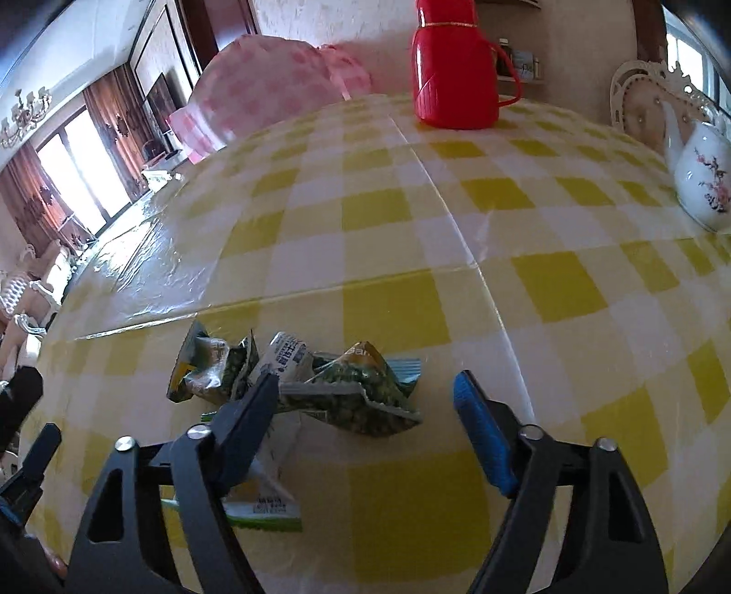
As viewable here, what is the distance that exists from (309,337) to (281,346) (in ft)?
0.074

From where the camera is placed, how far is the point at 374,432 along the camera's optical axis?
0.334 feet

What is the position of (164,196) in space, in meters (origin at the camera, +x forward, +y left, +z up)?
(0.406, 0.391, 0.205)

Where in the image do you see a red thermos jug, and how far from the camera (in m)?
(452, 69), 0.271 m

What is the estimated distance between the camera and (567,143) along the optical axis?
28.8 centimetres

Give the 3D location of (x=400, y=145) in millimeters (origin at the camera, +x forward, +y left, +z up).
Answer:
(313, -41, 199)

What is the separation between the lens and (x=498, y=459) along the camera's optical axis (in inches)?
2.61

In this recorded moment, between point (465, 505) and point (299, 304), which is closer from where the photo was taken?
point (465, 505)

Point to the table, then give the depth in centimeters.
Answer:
(457, 229), 19.2 centimeters

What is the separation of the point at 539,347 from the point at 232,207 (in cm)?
31.9

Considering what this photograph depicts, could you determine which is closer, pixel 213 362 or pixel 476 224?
pixel 213 362

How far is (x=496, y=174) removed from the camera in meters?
0.237

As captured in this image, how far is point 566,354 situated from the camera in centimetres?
11.9

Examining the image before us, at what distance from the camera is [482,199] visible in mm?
211

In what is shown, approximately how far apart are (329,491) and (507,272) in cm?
15.5

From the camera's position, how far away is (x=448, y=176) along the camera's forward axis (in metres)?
0.244

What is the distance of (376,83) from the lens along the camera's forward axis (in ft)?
2.864

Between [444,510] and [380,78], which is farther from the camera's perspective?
[380,78]

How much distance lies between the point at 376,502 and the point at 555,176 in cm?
32.2
